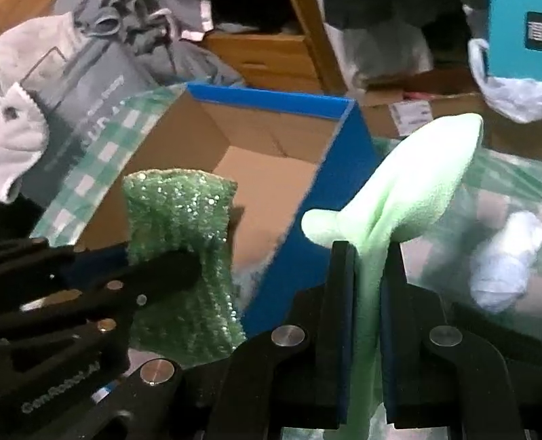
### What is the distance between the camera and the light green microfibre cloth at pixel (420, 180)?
11.7cm.

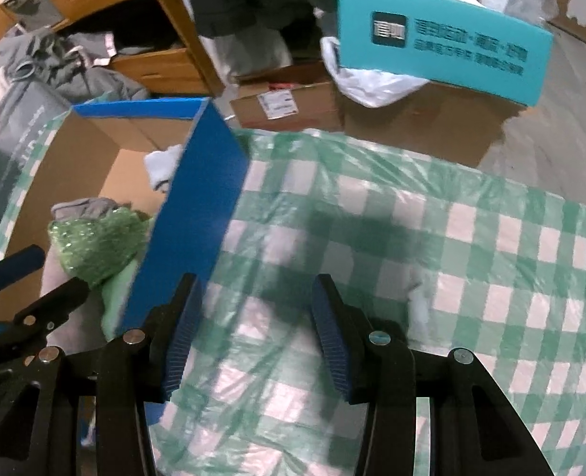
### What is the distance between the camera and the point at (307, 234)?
27.3cm.

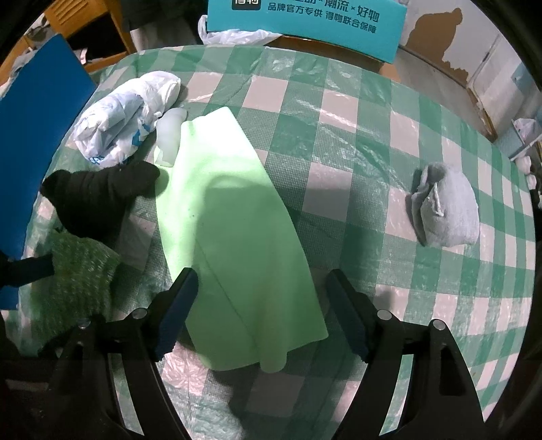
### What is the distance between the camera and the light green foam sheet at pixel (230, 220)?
12.6cm.

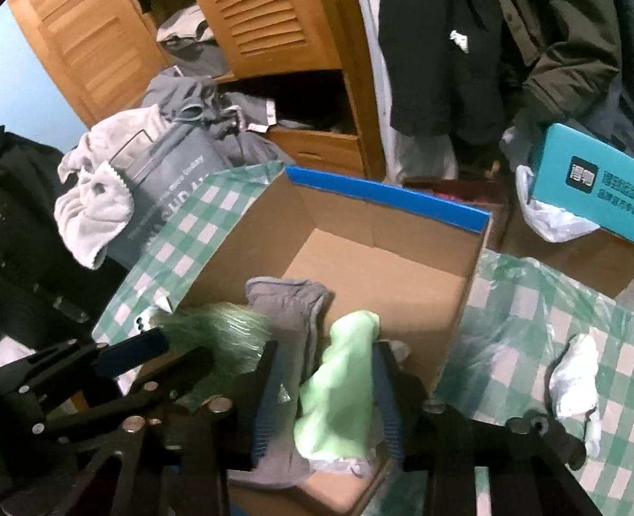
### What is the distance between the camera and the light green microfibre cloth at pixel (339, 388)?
23.6cm.

